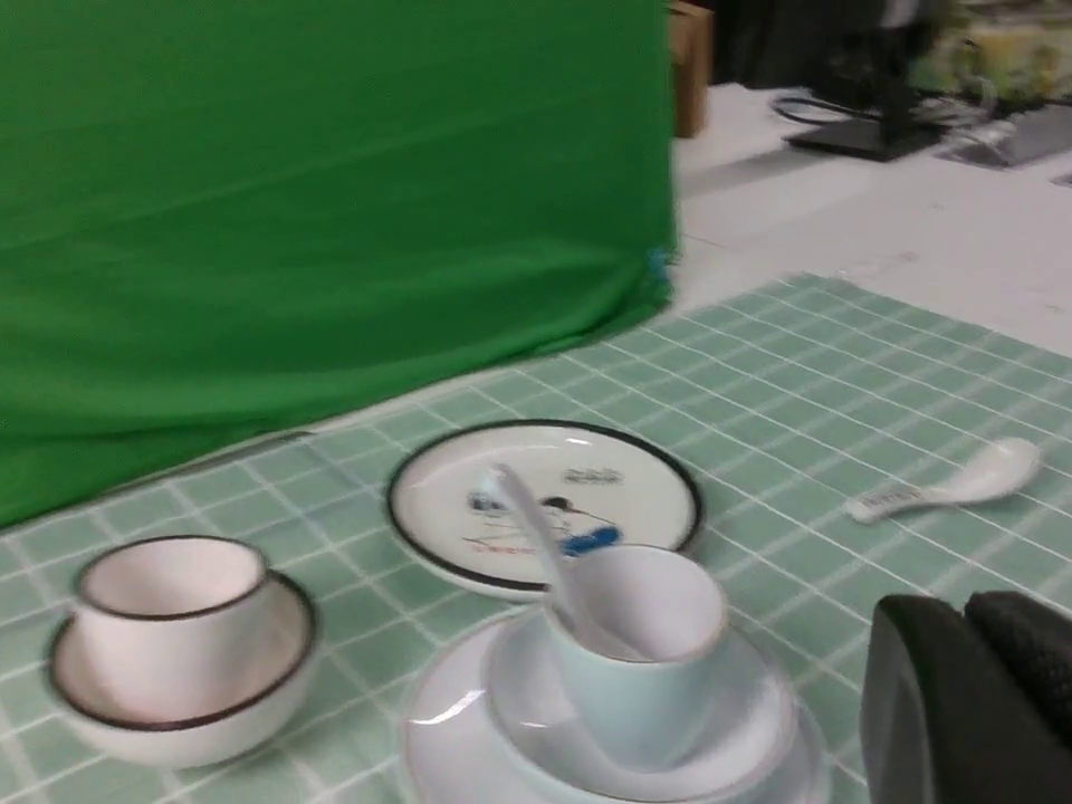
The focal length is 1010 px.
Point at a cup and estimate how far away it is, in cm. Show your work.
Pixel: (656, 601)
Opposite edges: (562, 675), (726, 638)
Size in pixels = sqrt((726 - 562)^2 + (675 - 638)^2) = 168 px
Physical size ≈ 6.6 cm
Distance from the camera = focal length * physical size / size in pixels = 1010 * 6.6 / 168 = 39.7 cm
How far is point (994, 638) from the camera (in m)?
0.104
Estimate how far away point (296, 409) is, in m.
0.709
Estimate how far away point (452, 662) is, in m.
0.478
